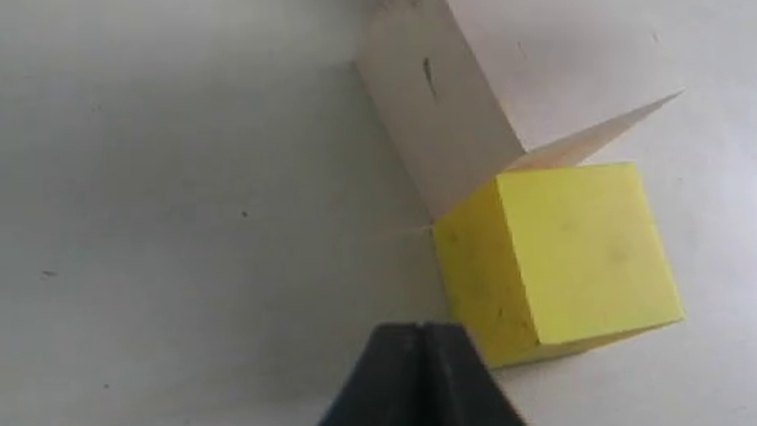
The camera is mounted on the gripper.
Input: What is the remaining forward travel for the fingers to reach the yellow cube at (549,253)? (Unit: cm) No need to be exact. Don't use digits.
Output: fifteen centimetres
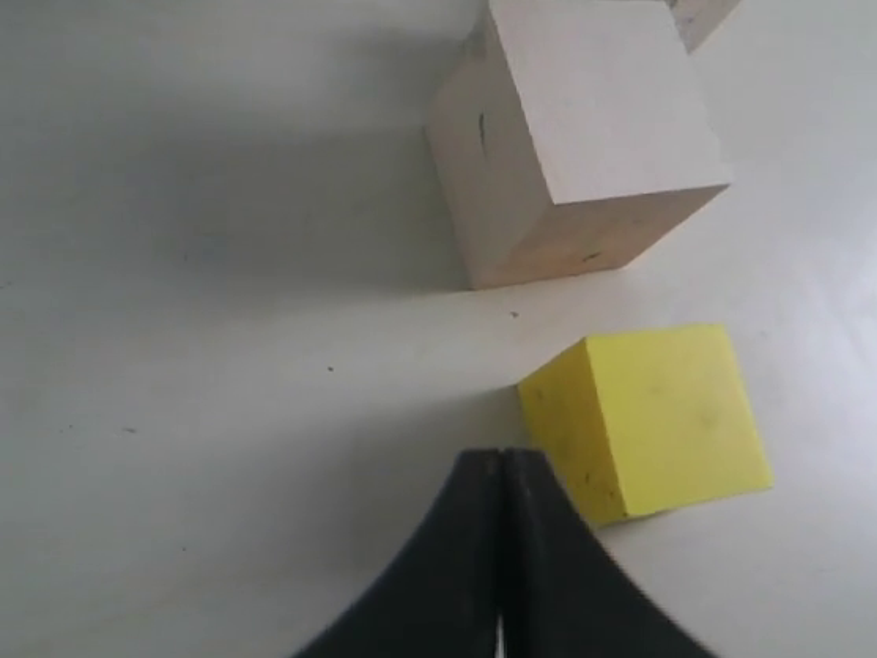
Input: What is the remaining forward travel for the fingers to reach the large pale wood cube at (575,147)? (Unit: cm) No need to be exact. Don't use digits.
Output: seventeen centimetres
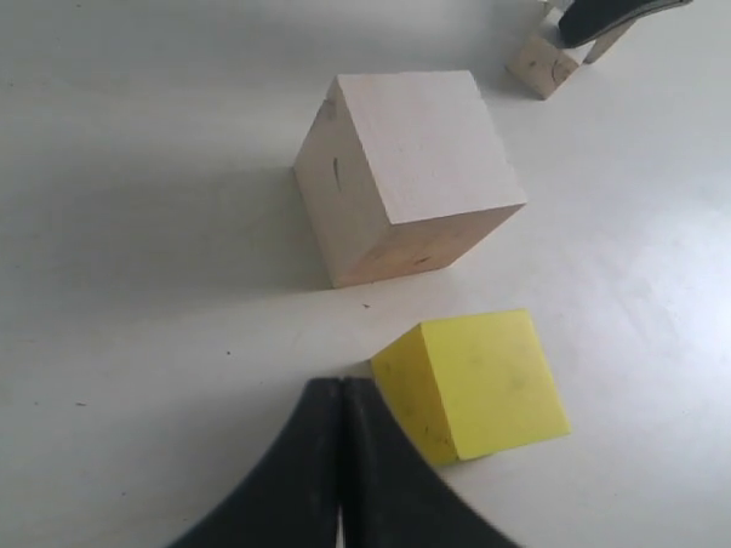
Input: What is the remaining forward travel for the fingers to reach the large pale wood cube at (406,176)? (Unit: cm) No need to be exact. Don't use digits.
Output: seventeen centimetres
